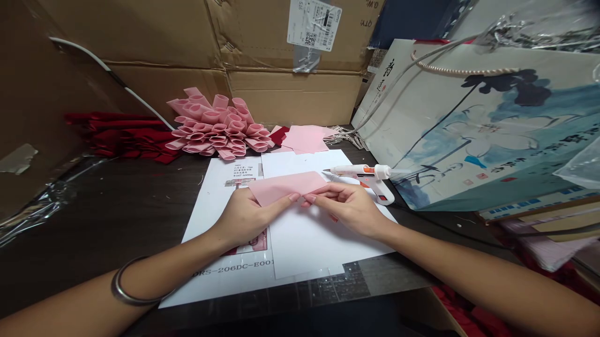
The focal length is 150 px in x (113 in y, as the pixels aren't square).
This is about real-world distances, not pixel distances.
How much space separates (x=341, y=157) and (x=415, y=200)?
0.611ft

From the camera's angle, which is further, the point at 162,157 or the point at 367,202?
the point at 162,157

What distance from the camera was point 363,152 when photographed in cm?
40.8

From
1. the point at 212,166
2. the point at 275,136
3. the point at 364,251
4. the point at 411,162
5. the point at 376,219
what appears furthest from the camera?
the point at 275,136

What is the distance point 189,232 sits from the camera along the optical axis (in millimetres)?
220

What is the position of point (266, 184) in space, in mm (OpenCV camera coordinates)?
(-43, 26, 195)

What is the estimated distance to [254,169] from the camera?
32.6 cm

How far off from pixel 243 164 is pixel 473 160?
37.3cm

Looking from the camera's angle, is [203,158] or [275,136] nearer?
[203,158]

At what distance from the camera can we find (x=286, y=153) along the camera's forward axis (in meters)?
0.369

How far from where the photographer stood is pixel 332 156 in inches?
14.73

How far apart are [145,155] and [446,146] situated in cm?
55.7

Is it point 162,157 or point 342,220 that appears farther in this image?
point 162,157

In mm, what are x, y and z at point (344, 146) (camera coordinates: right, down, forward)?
(126, -84, 422)

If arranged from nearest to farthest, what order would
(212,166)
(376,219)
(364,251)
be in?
(376,219) → (364,251) → (212,166)

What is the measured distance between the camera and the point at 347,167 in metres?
0.269

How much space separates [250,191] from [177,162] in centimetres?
25.5

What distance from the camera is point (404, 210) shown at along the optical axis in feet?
0.897

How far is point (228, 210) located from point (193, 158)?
243 mm

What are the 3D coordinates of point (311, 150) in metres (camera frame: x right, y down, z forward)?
(0.029, -0.064, 0.381)

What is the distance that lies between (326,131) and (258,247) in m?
0.388

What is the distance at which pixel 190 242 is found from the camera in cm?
16.2

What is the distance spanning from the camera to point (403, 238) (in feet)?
0.581
